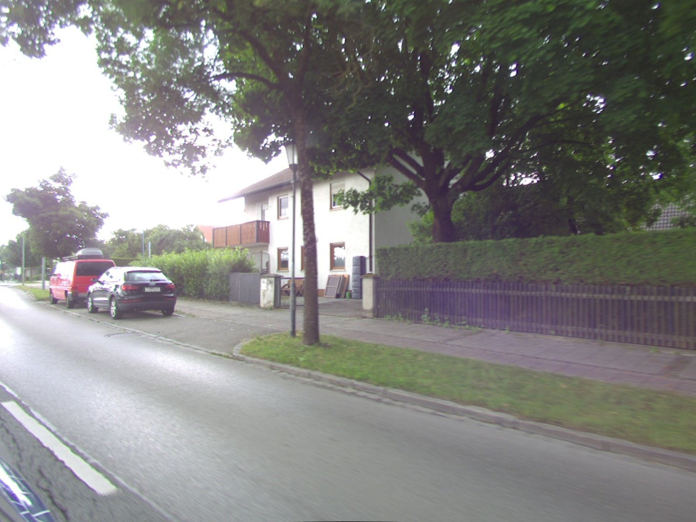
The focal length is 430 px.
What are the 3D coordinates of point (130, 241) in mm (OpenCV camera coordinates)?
(-22368, -1913, 44655)

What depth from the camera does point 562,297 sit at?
874cm

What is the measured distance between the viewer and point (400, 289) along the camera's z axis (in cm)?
1161

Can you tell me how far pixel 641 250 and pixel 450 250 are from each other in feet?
13.0

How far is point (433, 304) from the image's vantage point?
441 inches

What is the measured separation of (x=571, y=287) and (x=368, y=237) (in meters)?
10.7

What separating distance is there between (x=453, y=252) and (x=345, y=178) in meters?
10.1

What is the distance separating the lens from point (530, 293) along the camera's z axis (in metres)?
9.09

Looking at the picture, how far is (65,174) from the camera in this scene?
2358 cm

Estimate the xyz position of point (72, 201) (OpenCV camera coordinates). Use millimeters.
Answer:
(-14670, -3084, 23168)

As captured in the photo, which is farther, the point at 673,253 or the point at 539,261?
the point at 539,261

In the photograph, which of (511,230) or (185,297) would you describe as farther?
(185,297)

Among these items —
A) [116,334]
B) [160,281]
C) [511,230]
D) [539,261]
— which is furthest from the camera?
[160,281]

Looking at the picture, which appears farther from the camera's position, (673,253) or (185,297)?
(185,297)

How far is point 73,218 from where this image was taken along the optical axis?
2150 centimetres

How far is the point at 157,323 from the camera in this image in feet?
41.7

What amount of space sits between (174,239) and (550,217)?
3231 cm

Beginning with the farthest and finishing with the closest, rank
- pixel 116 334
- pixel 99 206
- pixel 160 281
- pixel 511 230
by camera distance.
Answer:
pixel 99 206 > pixel 160 281 > pixel 511 230 > pixel 116 334

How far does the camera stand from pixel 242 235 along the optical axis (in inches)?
969

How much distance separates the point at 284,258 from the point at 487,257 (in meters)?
15.2

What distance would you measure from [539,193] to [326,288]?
10574 millimetres

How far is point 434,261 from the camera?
423 inches

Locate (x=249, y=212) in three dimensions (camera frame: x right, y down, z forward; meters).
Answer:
(-6.16, -2.97, 27.21)
